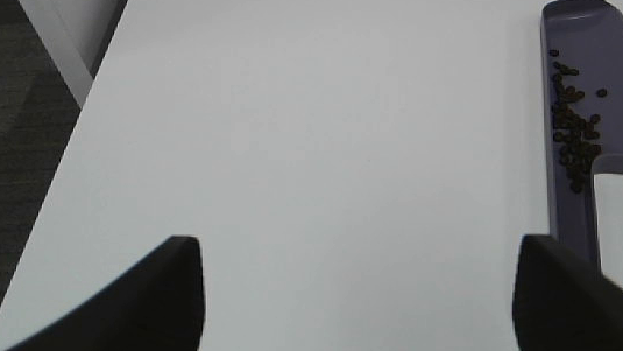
How far left/right must the TCP travel to sit in line with the beans seen at (573, 130)? Answer: right: 18.2 cm
